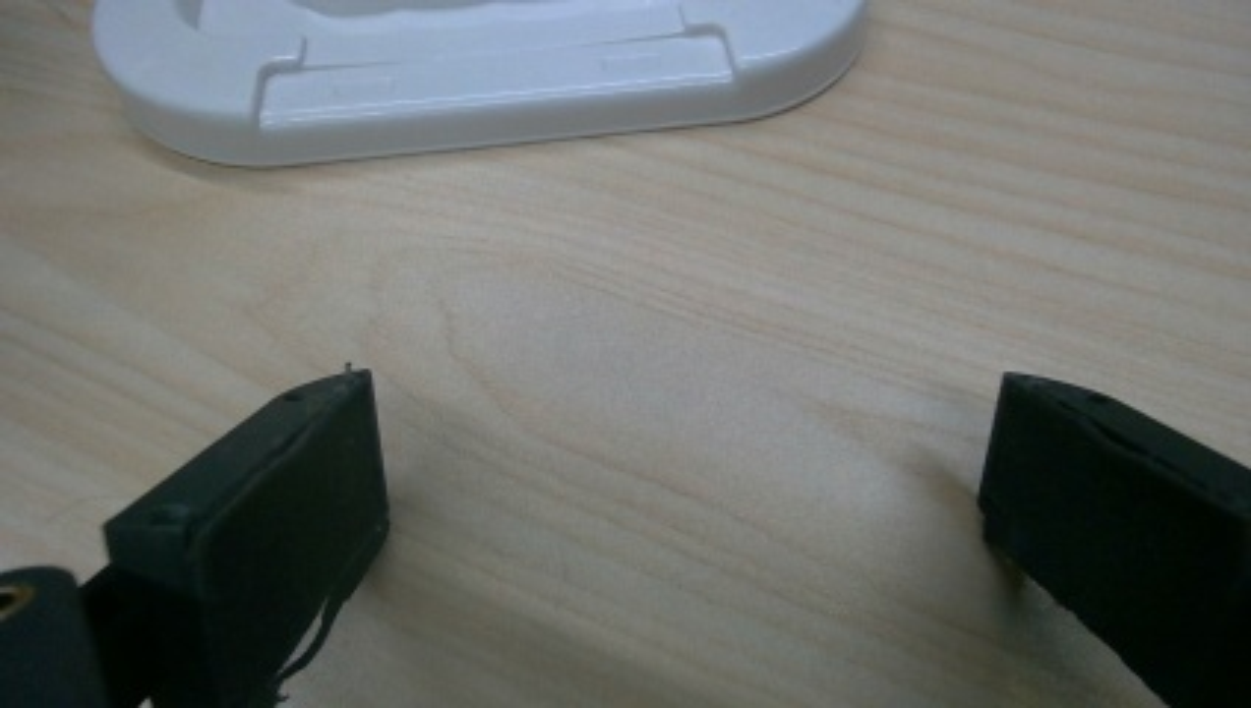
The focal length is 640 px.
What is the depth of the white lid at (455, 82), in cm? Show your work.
Real size ≈ 14.1 cm
Endpoints: (119, 82), (827, 82)
Size in the image = 827 - 119 = 708 px
Depth = focal length * real size / size in the image = 640 * 14.1 / 708 = 12.7 cm
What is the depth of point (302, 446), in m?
0.066
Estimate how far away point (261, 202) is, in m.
0.125
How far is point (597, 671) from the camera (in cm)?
8.7
